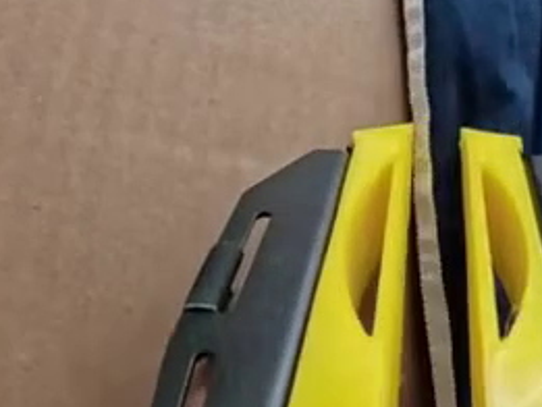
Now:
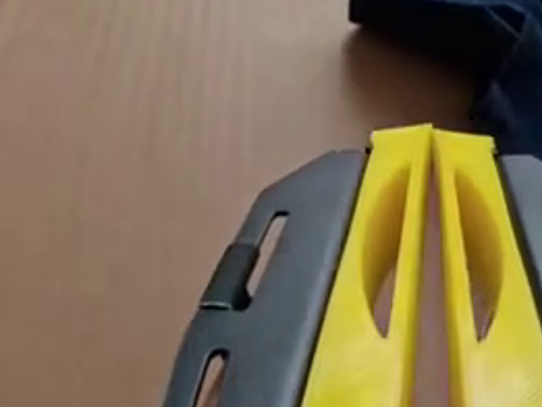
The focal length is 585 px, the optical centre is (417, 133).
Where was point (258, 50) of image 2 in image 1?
out of view
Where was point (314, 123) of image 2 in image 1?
out of view
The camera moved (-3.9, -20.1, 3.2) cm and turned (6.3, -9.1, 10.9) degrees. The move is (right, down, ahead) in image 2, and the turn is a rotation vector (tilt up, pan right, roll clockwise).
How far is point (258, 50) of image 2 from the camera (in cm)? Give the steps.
Same point in image 1: out of view, so can't triangulate
Depth by eye ≈ 28.6 cm
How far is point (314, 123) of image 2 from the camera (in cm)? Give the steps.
Same point in image 1: out of view, so can't triangulate
Depth by eye ≈ 27.4 cm
